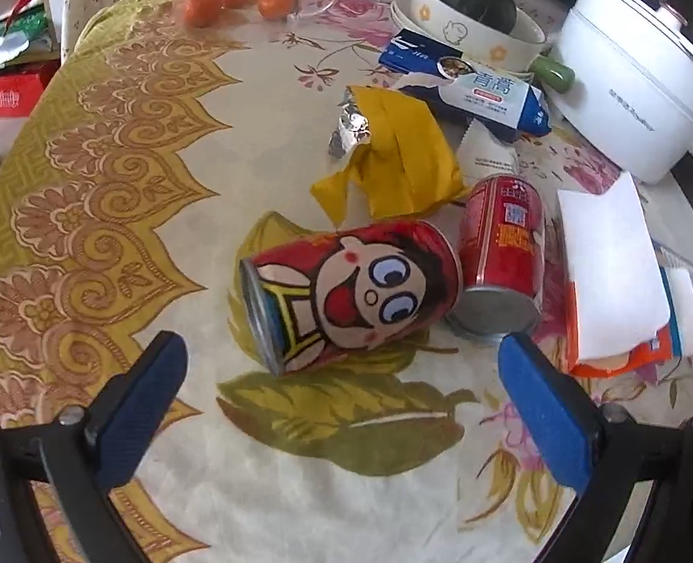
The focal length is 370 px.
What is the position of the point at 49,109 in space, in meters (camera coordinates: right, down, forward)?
(-0.232, -0.123, 0.195)

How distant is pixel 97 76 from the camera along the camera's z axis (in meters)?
0.221

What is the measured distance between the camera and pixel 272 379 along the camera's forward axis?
0.158 metres

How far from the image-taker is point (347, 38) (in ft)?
1.053

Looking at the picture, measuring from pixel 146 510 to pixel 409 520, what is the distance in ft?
0.364

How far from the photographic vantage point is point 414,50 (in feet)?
0.777

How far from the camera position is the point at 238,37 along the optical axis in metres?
0.284

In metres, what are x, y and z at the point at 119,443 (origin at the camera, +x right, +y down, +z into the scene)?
(-0.051, 0.039, 0.068)

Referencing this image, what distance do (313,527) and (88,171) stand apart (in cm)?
22.7

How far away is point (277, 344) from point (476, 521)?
12.8cm

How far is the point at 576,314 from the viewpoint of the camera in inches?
7.07

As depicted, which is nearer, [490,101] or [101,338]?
[101,338]

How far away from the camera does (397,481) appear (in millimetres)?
147

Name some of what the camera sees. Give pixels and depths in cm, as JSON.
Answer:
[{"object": "flower-patterned desk", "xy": [297, 484], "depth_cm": 13.8}, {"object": "red cartoon-face tin can", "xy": [351, 294], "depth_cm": 13.2}]

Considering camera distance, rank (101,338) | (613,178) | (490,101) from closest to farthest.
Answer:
1. (101,338)
2. (490,101)
3. (613,178)

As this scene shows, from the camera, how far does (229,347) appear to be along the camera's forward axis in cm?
16.0

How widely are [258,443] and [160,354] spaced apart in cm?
7.0

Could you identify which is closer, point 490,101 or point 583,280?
point 583,280
